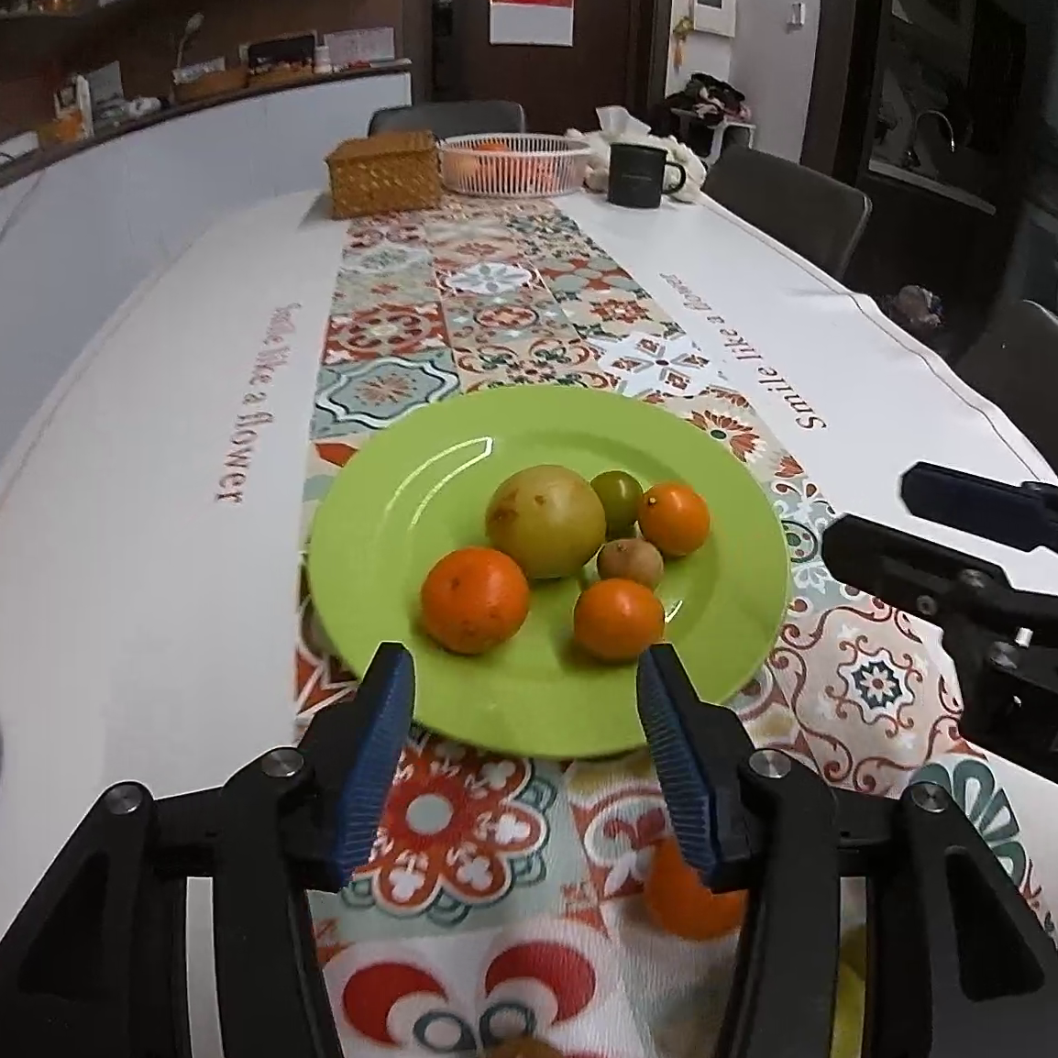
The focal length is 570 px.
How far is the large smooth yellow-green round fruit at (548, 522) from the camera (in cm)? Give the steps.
Actual span ≈ 4.6 cm
Endpoints: (506, 480), (587, 561)
Span in the image = sqrt((587 - 506)^2 + (561 - 480)^2) = 115 px
Distance from the camera = focal length * actual span / span in the image = 570 * 4.6 / 115 = 22.8 cm
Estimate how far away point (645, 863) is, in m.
0.17
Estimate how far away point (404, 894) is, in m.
0.16
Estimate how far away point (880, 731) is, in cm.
19.6
